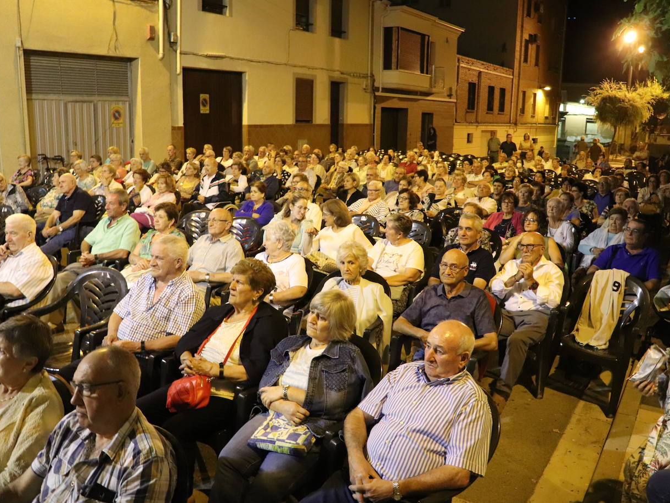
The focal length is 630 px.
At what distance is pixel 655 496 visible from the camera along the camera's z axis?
2.65 meters

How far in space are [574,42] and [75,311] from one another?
144 feet

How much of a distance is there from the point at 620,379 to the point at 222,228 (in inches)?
128

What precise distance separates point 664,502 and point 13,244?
178 inches

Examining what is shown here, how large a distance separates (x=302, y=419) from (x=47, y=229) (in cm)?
527

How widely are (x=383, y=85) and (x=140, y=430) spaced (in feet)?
72.9

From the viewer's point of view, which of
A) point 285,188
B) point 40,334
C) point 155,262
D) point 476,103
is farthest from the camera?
point 476,103

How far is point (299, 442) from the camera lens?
2919 mm

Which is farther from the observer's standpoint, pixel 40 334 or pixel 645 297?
pixel 645 297

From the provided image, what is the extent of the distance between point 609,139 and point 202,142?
27.3m

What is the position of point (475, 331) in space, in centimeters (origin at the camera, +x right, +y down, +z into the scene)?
(93, 53, 418)

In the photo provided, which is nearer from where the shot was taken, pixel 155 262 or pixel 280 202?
pixel 155 262

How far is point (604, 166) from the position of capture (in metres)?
14.5

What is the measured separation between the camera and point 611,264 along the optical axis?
5625 millimetres

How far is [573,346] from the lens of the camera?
4.65 m

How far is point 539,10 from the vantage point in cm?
3521

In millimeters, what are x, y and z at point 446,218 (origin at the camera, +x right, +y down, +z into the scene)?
(1413, -413, 7988)

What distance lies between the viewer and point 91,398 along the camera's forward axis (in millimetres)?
2163

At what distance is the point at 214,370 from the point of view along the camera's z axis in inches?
135

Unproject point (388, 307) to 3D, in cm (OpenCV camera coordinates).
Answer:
(37, 39, 438)

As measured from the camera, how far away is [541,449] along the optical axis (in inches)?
155

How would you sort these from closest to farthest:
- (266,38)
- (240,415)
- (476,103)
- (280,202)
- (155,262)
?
(240,415) → (155,262) → (280,202) → (266,38) → (476,103)
